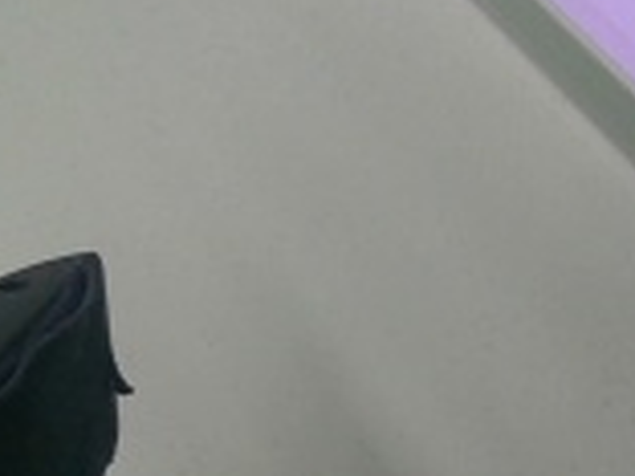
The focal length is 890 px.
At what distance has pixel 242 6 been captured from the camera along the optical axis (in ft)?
0.730

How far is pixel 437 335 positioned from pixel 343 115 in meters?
0.058

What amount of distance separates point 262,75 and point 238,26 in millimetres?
16

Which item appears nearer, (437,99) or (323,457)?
(323,457)

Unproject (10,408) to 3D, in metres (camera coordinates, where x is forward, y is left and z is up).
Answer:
(0.073, 0.025, -0.014)

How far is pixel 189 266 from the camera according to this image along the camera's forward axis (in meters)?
0.191

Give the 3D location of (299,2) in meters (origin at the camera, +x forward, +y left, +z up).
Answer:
(0.222, 0.004, 0.059)

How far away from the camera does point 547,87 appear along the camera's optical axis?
0.205m

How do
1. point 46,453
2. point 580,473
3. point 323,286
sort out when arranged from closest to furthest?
point 46,453 < point 580,473 < point 323,286

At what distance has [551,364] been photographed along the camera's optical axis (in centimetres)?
17.5

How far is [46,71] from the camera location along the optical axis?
0.217 meters

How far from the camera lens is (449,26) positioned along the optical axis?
0.707 ft

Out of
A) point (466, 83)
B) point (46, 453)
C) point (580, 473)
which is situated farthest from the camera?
point (466, 83)

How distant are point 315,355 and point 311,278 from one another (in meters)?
0.017

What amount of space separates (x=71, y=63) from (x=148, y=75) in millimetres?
19

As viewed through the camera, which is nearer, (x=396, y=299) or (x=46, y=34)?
(x=396, y=299)

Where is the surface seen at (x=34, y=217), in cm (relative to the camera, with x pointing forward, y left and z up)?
(19.9, 6.1, 0.4)

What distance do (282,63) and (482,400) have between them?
0.308ft

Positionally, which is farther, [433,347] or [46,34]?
[46,34]

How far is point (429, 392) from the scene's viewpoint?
175 millimetres

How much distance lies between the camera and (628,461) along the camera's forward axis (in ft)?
0.543

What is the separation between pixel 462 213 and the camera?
0.192 metres

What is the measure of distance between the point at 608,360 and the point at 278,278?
0.230ft
